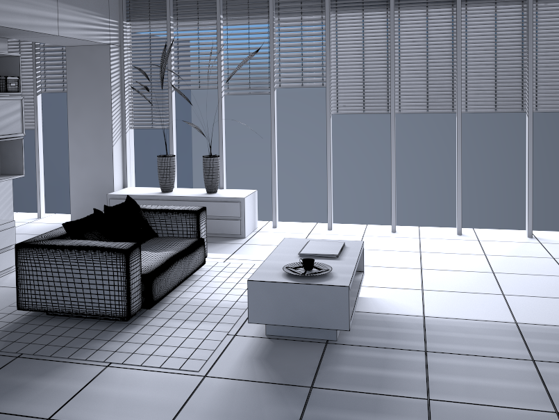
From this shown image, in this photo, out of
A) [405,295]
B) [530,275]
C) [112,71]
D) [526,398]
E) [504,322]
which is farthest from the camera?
[112,71]

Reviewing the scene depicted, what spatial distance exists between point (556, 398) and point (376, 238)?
11.7ft

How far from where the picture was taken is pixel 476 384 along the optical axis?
137 inches

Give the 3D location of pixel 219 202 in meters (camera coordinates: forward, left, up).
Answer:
(6.83, 0.66, 0.08)

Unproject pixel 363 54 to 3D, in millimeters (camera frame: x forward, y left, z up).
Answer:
(6901, -969, 1775)

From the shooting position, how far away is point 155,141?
59.9 ft

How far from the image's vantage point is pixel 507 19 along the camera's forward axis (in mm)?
6519

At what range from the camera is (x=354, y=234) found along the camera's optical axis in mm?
7000

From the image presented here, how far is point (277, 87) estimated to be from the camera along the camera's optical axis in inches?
283

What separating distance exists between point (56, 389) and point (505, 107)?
5349mm

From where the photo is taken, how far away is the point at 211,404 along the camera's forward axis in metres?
3.28

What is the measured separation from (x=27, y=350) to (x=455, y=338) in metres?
2.70

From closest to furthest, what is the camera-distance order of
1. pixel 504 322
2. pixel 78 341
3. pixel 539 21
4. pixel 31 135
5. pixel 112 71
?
1. pixel 78 341
2. pixel 504 322
3. pixel 539 21
4. pixel 112 71
5. pixel 31 135

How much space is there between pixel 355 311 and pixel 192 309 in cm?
120

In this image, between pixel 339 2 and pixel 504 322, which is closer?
pixel 504 322

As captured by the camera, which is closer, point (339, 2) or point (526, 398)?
point (526, 398)

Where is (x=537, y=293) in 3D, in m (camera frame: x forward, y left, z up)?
(4.97, -2.00, -0.63)

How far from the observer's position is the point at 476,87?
6.72m

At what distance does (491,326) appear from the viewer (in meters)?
4.31

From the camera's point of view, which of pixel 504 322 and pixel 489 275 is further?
pixel 489 275

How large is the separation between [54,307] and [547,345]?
128 inches

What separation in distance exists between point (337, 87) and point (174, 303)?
3448 mm

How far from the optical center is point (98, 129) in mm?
7352
